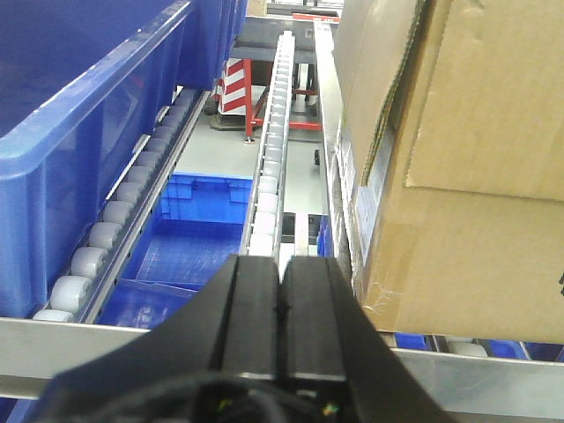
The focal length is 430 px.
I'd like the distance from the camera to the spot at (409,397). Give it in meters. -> 0.065 meters.
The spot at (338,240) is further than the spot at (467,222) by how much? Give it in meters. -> 0.125 meters.
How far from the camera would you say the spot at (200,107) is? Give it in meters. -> 0.729 meters.
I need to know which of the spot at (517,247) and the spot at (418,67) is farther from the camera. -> The spot at (517,247).
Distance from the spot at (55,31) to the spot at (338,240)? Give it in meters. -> 0.517 meters.
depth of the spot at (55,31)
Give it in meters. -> 0.625 meters.
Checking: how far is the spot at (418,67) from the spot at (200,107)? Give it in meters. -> 0.549 meters.
